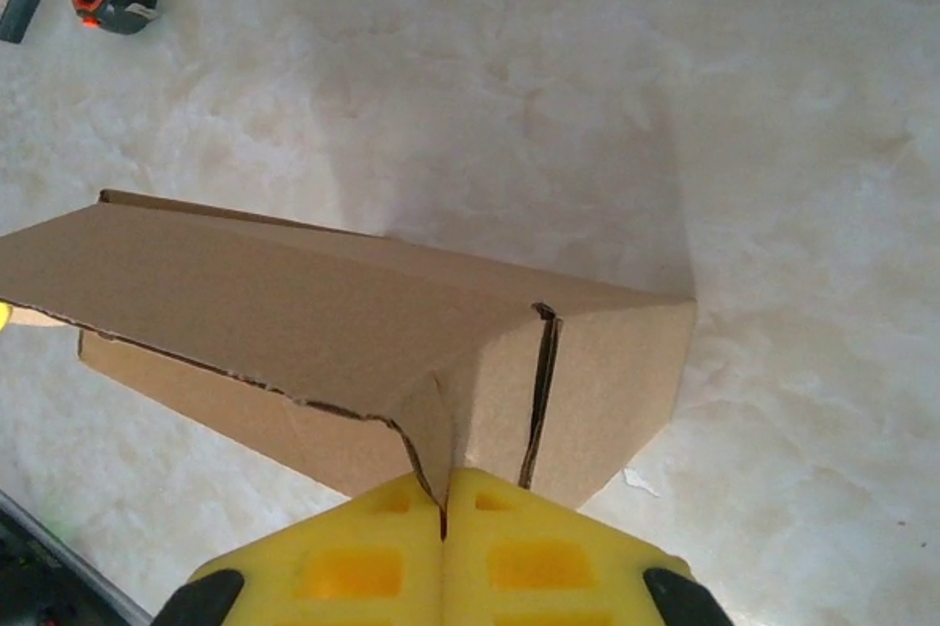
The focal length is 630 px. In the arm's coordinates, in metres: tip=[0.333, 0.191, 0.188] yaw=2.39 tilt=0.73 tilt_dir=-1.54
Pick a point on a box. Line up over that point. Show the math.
Box: at (327, 325)
Going straight down, the gripper lands at: (623, 404)
Offset right in the image ~ -0.022 m
Offset up in the image ~ 0.026 m
Image right, in the arm's axes = (cos(yaw), sin(yaw)) = (cos(2.39), sin(2.39)) = (-0.731, 0.683)
Image up, in the arm's axes = (-sin(yaw), cos(yaw)) = (-0.683, -0.731)
Move = offset right * image right + offset up * image up = -0.022 * (-0.731, 0.683) + 0.026 * (-0.683, -0.731) = (-0.002, -0.034) m
Goal = tip + move = (0.333, 0.191) + (-0.002, -0.034) = (0.331, 0.157) m
Distance to move = sqrt((-0.002)**2 + (-0.034)**2) = 0.034 m
Already lined up (within 0.02 m)? 0.034 >= 0.02, so no
